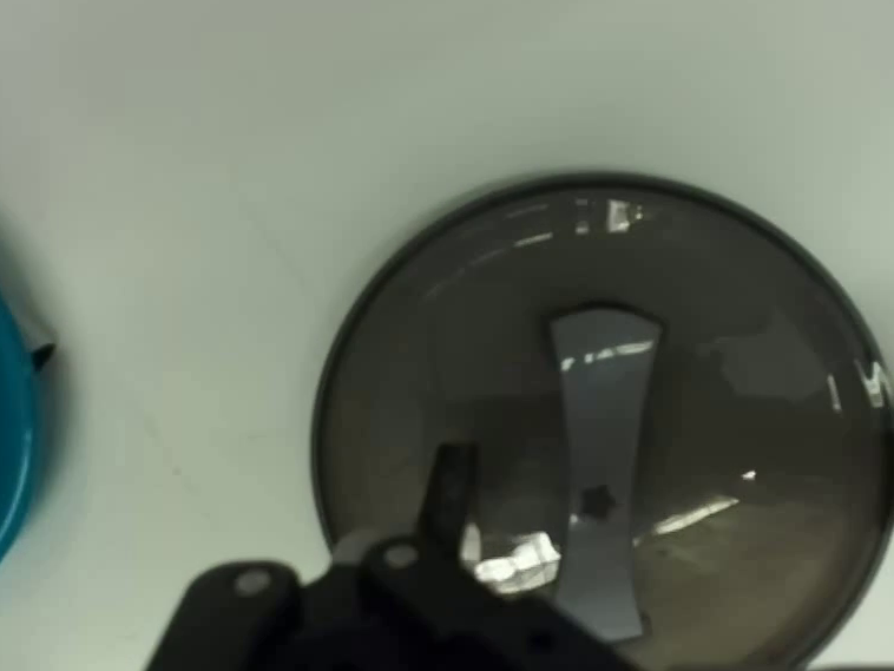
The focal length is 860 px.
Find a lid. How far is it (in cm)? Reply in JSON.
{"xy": [602, 330], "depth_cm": 15.6}
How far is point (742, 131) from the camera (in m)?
0.156
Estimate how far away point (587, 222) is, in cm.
15.7
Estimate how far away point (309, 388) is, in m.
0.173
